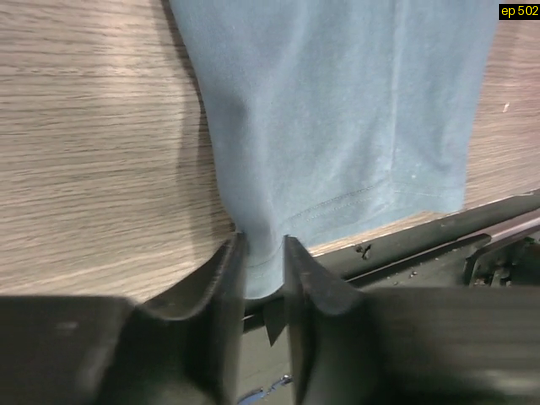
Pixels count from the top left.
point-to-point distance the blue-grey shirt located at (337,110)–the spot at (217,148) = 2.9 in
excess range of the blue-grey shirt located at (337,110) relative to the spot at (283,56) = 1.1 in
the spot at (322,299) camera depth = 3.1 in
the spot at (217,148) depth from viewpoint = 6.2 in
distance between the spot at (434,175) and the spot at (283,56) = 5.9 in
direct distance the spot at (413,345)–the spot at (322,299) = 1.9 in
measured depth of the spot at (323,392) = 2.7 in
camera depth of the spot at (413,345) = 1.2 in
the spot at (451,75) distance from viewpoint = 8.9 in
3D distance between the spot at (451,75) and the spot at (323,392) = 9.2 in
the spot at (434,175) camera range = 9.5 in
